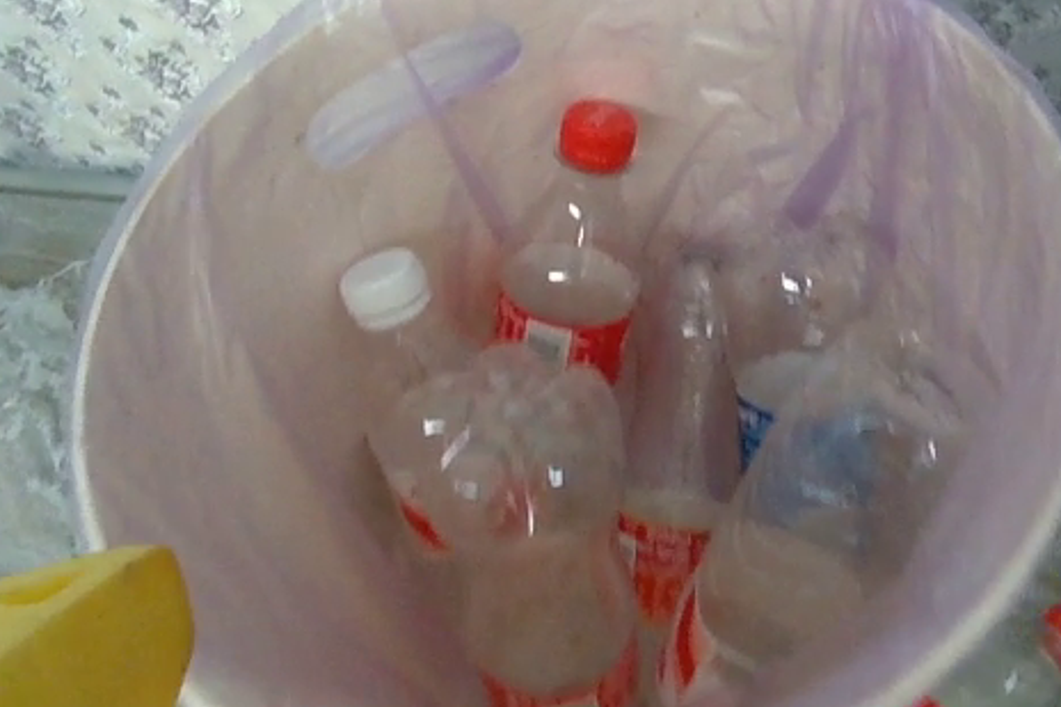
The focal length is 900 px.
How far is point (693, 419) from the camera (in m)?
0.39
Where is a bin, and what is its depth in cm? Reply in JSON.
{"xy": [209, 294], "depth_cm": 28.0}
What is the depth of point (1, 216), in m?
0.69
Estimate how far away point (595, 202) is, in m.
0.36
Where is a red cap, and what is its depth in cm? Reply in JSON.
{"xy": [597, 133], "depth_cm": 34.5}
